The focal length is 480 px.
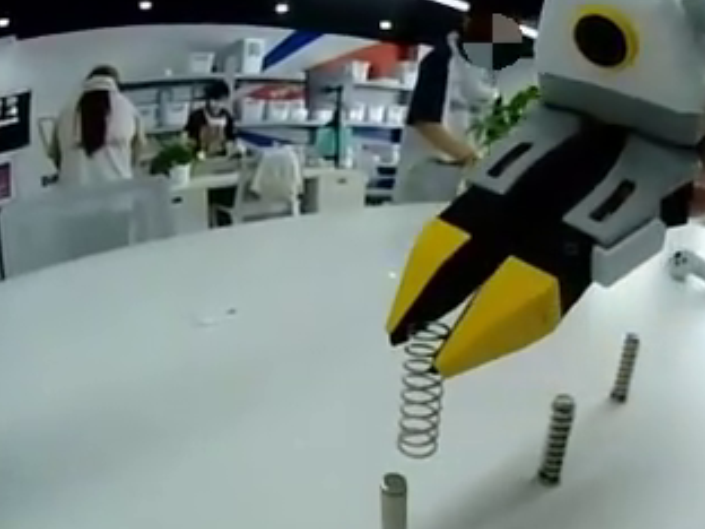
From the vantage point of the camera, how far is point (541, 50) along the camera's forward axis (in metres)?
0.180

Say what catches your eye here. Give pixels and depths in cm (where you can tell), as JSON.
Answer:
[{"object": "spring", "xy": [425, 389]}, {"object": "bare metal pin", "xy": [396, 525], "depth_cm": 18.2}]

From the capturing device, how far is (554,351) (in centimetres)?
43.2

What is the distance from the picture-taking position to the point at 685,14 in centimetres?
12.6

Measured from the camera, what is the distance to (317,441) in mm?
305

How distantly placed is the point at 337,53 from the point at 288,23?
2.300 feet

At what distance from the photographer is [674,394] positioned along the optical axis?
13.20 inches

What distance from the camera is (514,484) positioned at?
0.816 ft

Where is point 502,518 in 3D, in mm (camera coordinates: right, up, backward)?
(77, -137, -222)

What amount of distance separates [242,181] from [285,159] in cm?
30.0

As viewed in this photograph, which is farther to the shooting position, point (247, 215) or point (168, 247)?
point (247, 215)

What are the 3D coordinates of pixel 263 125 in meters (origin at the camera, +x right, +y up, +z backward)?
(-1.015, 1.504, -5.005)

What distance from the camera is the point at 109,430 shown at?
325mm

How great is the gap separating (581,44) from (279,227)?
102.1 centimetres

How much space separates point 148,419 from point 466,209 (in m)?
0.292

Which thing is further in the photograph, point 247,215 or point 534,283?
point 247,215

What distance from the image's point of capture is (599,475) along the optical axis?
0.810 ft

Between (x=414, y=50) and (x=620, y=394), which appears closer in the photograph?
(x=620, y=394)
